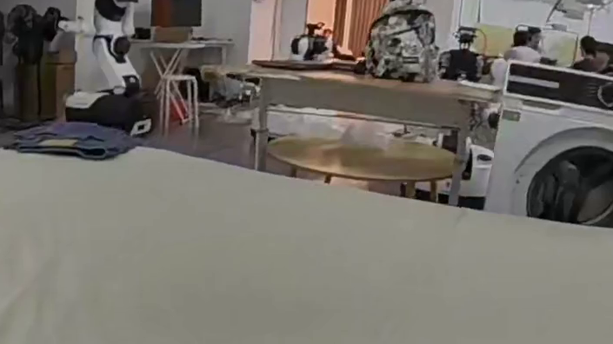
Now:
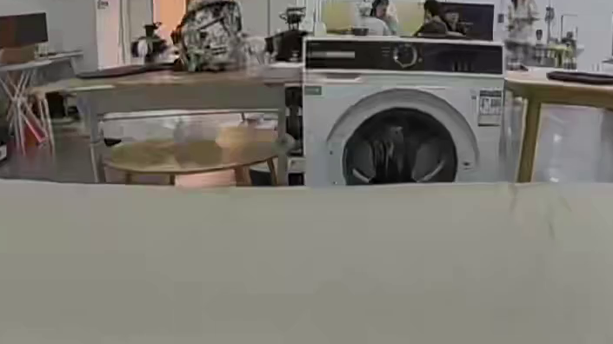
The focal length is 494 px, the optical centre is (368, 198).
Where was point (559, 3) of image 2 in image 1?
out of view
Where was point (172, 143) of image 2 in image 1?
[338, 145]
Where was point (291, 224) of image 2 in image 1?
[526, 256]
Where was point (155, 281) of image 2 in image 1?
[402, 300]
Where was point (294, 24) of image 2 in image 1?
[465, 44]
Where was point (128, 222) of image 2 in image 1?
[344, 226]
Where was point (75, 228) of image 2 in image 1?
[285, 223]
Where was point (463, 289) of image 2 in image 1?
out of view
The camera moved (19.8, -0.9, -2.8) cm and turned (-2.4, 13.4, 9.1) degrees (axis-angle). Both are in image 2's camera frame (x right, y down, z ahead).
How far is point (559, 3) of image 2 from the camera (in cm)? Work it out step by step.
In image 1: out of view, so can't triangulate
Depth ~ 695.7 cm
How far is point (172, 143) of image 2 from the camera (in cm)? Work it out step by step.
In image 1: (338, 145)
Lens distortion: too large to triangulate
Depth ~ 192.3 cm
